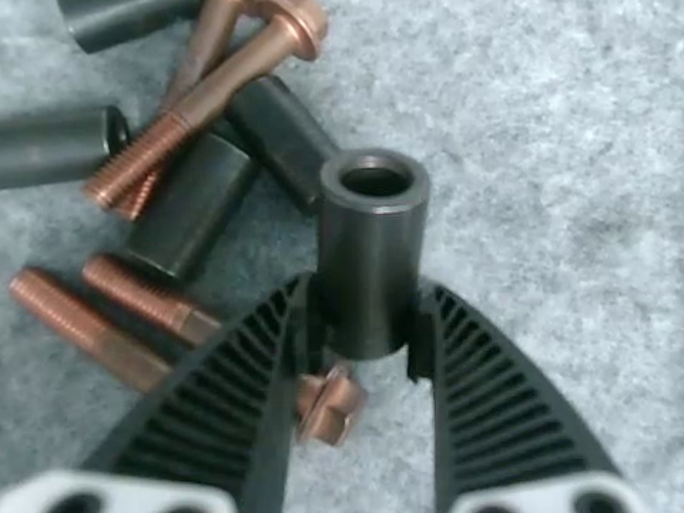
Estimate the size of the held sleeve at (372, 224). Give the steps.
Physical size ~ 4.1 cm
Edge pixels: (368, 360), (375, 148)
Size in the image = sqrt((375 - 368)**2 + (360 - 148)**2) = 212 px
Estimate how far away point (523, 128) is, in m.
0.173
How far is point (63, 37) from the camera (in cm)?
17.5
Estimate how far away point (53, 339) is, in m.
0.152
